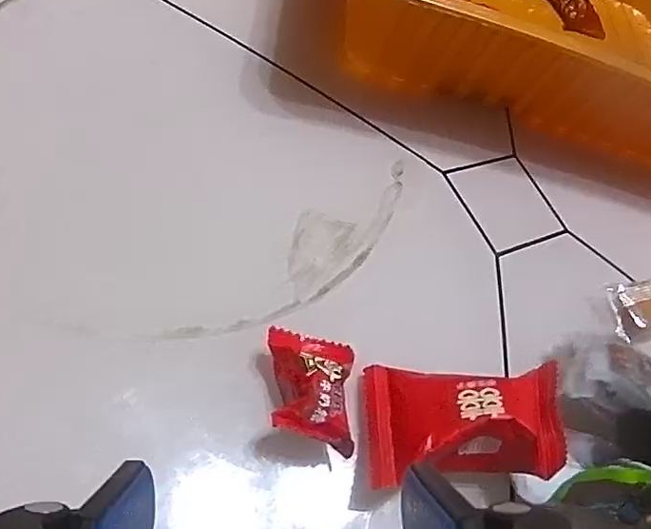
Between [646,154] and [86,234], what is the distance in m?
0.284

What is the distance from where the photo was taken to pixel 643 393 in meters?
0.234

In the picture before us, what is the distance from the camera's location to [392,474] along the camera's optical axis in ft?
0.695

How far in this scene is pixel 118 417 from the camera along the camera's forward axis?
21.7 cm

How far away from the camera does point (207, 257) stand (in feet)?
0.842

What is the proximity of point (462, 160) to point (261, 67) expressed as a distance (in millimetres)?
101

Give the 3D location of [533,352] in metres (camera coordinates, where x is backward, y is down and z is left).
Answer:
(-0.272, 0.034, -0.083)

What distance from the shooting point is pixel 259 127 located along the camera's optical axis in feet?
0.975

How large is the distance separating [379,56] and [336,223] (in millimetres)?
90

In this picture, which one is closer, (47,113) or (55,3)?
(47,113)

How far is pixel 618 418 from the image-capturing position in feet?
0.744

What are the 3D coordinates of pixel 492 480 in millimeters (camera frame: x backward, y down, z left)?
(-237, 75, -60)

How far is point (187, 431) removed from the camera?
22.0cm

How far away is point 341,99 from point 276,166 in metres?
0.055

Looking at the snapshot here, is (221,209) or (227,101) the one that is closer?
(221,209)

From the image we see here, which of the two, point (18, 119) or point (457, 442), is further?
point (18, 119)

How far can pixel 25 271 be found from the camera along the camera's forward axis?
0.235 metres

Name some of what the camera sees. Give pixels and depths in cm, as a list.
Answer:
- desk [13,235]: 24.1 cm
